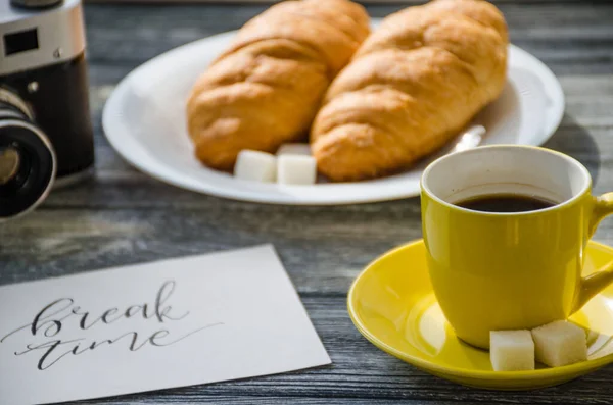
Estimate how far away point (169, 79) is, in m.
0.96
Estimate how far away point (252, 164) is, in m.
0.92
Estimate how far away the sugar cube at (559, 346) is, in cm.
69.1
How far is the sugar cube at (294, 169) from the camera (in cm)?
90.9
